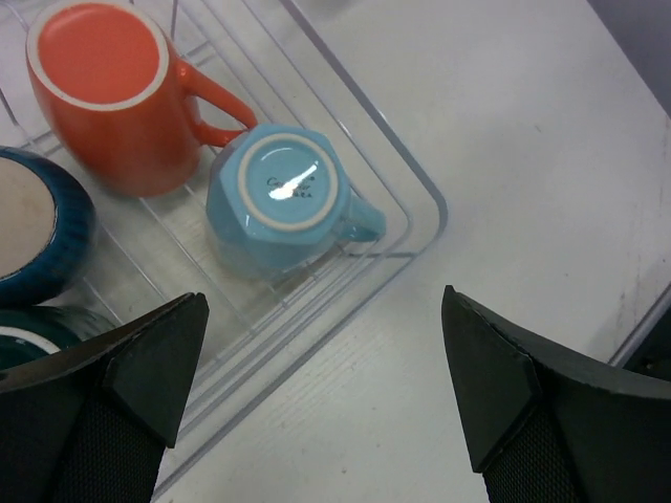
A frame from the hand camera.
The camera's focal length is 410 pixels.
[request] What is the 3D position of the light blue cup relative to the camera, given as x, y, z in centimeters with axes x right, y down, z forward?
[reply] -2.7, -2.4, 18.9
